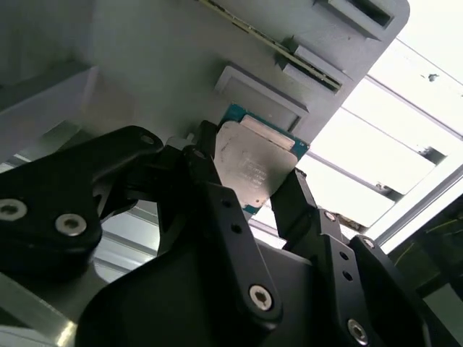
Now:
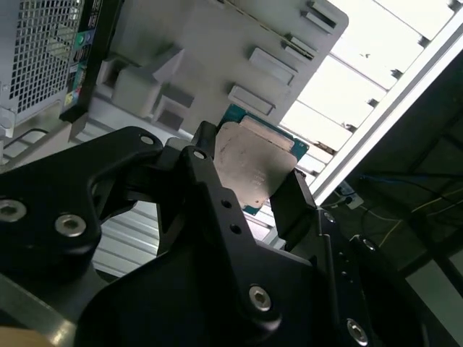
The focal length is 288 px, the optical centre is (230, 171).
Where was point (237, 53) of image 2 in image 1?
[194, 74]
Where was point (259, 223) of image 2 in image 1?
hidden
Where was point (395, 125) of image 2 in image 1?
hidden
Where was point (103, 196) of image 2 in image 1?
on the gripper
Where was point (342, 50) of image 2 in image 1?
[390, 68]
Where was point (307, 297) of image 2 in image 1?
on the gripper
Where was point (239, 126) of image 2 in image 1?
moved
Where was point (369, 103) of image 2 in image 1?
[425, 155]
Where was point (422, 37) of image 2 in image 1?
out of view
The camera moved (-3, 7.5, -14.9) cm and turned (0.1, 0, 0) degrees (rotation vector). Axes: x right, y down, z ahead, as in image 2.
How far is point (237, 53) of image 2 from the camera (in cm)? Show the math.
Match in image 1: (194, 74)
Lens distortion: small
Corrected for the turn = (194, 74) rotated by (-0.1, 0, 0) degrees = (194, 75)
Parallax in x = 194 - 237 = -43 px
Pixels from centre = 194 - 230 = -36 px
Depth = (focal length × move right - pixels from centre × move ahead) / parallax = (288 × (-3) - (-36) × (-14.9)) / (-43) = (-864 - 536.4) / (-43) = -1400.4 / (-43) = 32.6 cm
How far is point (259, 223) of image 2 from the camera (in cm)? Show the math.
Match in image 1: hidden, so can't triangulate
Estimated depth ≈ 46.6 cm
